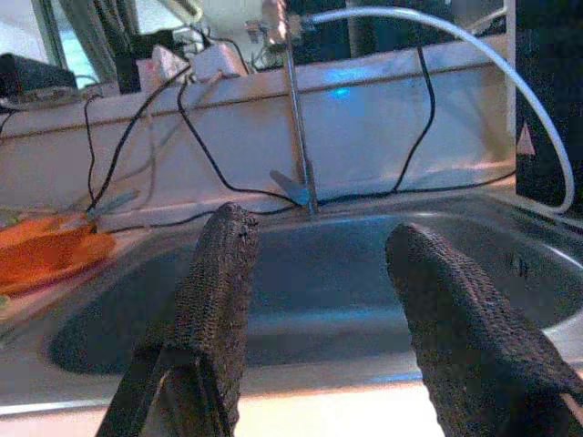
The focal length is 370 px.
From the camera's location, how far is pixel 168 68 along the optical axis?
609 mm

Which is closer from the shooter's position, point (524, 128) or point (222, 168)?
point (524, 128)

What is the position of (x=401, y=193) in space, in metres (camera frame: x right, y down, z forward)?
(0.180, -0.043, 0.613)

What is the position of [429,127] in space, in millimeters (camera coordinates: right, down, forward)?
(214, -144, 575)

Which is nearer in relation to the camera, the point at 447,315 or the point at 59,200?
the point at 447,315

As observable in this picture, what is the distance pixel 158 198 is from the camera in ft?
2.08

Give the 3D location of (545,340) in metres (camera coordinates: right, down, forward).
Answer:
(0.042, 0.020, 0.061)

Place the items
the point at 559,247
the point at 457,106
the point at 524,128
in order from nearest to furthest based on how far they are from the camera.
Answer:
the point at 559,247 → the point at 524,128 → the point at 457,106

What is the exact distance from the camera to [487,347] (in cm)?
6.1

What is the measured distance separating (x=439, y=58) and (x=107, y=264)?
0.56m

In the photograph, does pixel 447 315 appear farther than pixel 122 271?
No

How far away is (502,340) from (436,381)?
20 millimetres

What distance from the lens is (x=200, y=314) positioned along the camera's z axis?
65mm

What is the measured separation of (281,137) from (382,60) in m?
0.19

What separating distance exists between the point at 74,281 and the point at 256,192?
0.29 meters

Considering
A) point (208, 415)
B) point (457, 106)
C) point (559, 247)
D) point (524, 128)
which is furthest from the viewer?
point (457, 106)

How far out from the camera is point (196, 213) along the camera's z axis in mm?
636

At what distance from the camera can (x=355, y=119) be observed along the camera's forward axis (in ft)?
1.94

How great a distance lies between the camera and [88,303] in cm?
39.2

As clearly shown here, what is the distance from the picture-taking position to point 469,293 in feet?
0.22

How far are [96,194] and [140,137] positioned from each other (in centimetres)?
13.5

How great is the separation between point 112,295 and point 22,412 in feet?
0.73

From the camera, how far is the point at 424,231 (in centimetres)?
9.2
